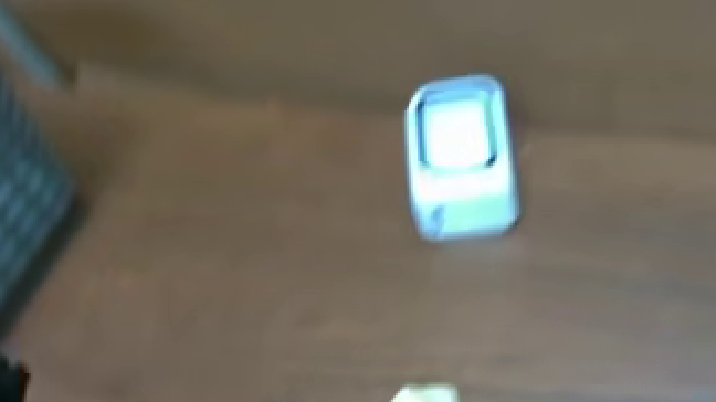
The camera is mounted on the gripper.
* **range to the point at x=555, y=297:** 612 mm
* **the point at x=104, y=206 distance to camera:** 841 mm
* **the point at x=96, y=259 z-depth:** 793 mm
